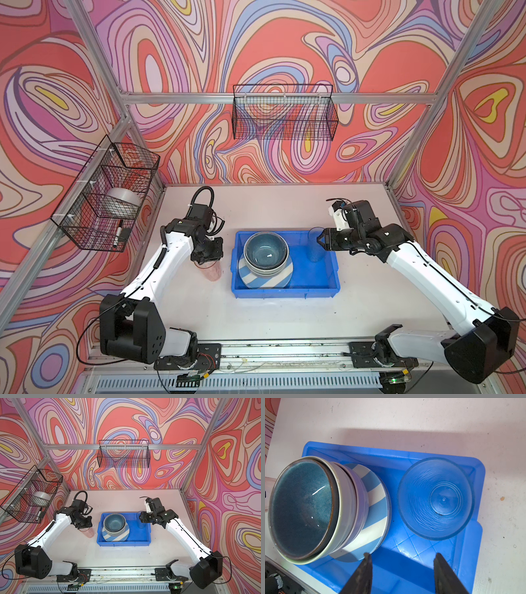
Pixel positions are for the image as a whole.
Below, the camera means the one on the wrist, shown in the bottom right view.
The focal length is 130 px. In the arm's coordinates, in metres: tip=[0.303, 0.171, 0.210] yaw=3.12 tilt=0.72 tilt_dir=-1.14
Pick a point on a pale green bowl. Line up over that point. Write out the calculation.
Pale green bowl: at (344, 498)
Going straight down, the gripper lands at: (436, 526)
Gap right in the image: about -0.107 m
Gap up in the image: about 0.048 m
Image right, in the arm's axes = (cos(yaw), sin(yaw)) = (cos(3.12), sin(3.12)) = (-1.000, 0.022)
Image up, in the arm's axes = (-sin(yaw), cos(yaw)) = (-0.022, -1.000)
Move = gap right * image right + gap up * image up = -0.107 * (-1.000, 0.022) + 0.048 * (-0.022, -1.000) = (0.106, -0.050) m
Goal = tip + move = (0.303, 0.171) + (0.106, -0.050) = (0.409, 0.121) m
Length of the move = sqrt(0.106^2 + (-0.050)^2) = 0.117 m
Lined up before moving (within 0.02 m)? 0.117 >= 0.02, so no
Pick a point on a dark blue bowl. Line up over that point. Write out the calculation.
Dark blue bowl: at (302, 506)
Going straight down, the gripper lands at: (436, 526)
Gap right in the image: about -0.236 m
Gap up in the image: about 0.039 m
Image right, in the arm's axes = (cos(yaw), sin(yaw)) = (cos(3.12), sin(3.12)) = (-1.000, 0.022)
Image up, in the arm's axes = (-sin(yaw), cos(yaw)) = (-0.022, -1.000)
Move = gap right * image right + gap up * image up = -0.236 * (-1.000, 0.022) + 0.039 * (-0.022, -1.000) = (0.235, -0.044) m
Goal = tip + move = (0.303, 0.171) + (0.235, -0.044) = (0.538, 0.127) m
Length of the move = sqrt(0.235^2 + (-0.044)^2) = 0.239 m
Lined up before moving (within 0.02 m)? 0.239 >= 0.02, so no
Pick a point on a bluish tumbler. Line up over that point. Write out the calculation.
Bluish tumbler: at (435, 498)
Going straight down, the gripper lands at: (436, 526)
Gap right in the image: about 0.001 m
Gap up in the image: about 0.054 m
Image right, in the arm's axes = (cos(yaw), sin(yaw)) = (cos(3.12), sin(3.12)) = (-1.000, 0.022)
Image up, in the arm's axes = (-sin(yaw), cos(yaw)) = (-0.022, -1.000)
Move = gap right * image right + gap up * image up = 0.001 * (-1.000, 0.022) + 0.054 * (-0.022, -1.000) = (-0.002, -0.054) m
Goal = tip + move = (0.303, 0.171) + (-0.002, -0.054) = (0.301, 0.117) m
Length of the move = sqrt((-0.002)^2 + (-0.054)^2) = 0.054 m
Lined up before moving (within 0.02 m)? 0.054 >= 0.02, so no
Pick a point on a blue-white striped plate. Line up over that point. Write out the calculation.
Blue-white striped plate: at (377, 498)
Going straight down, the gripper lands at: (436, 526)
Gap right in the image: about -0.112 m
Gap up in the image: about 0.055 m
Image right, in the arm's axes = (cos(yaw), sin(yaw)) = (cos(3.12), sin(3.12)) = (-1.000, 0.022)
Image up, in the arm's axes = (-sin(yaw), cos(yaw)) = (-0.022, -1.000)
Move = gap right * image right + gap up * image up = -0.112 * (-1.000, 0.022) + 0.055 * (-0.022, -1.000) = (0.111, -0.057) m
Goal = tip + move = (0.303, 0.171) + (0.111, -0.057) = (0.414, 0.114) m
Length of the move = sqrt(0.111^2 + (-0.057)^2) = 0.125 m
Lined up before moving (within 0.02 m)? 0.125 >= 0.02, so no
